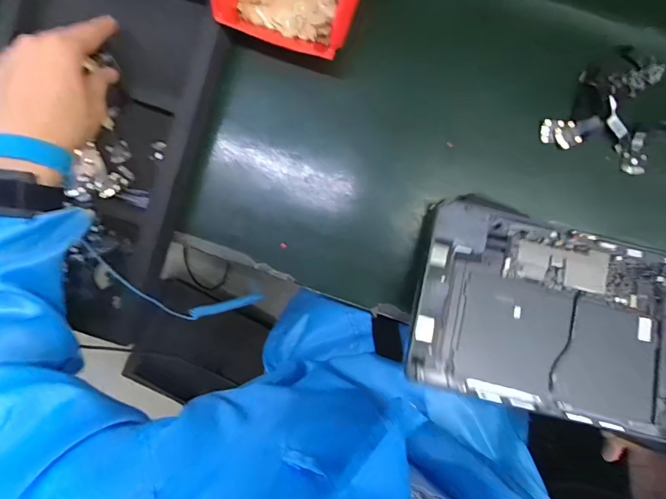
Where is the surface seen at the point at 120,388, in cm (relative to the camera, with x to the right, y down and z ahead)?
(-59.5, 39.1, 113.1)

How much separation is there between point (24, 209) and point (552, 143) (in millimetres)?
466

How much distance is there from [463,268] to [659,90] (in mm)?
380

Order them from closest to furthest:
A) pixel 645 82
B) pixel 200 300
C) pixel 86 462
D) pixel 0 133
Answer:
pixel 86 462
pixel 0 133
pixel 645 82
pixel 200 300

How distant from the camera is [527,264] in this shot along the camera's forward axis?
13.92 inches

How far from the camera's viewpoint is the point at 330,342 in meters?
0.51

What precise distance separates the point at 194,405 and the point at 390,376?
0.20 m

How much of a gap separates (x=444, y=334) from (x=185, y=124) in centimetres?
31.5

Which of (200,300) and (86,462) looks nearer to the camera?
(86,462)

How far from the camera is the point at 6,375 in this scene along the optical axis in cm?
29.5

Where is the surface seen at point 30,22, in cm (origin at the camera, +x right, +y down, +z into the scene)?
(-30.6, -23.0, 41.1)

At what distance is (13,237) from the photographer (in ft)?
0.98

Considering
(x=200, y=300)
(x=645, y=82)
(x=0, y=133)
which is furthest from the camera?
(x=200, y=300)

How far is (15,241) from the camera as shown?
0.983 ft

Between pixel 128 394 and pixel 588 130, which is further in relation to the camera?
pixel 128 394

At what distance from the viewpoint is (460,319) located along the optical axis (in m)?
0.35

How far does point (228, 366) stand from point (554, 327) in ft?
3.01

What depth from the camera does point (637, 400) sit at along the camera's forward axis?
32.7 centimetres

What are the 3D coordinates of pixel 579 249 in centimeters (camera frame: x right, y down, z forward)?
(22.4, 0.0, 35.3)

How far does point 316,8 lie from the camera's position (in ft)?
1.28

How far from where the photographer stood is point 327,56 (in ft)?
1.21

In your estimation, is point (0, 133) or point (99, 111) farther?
point (99, 111)

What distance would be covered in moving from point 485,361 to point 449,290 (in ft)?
0.22
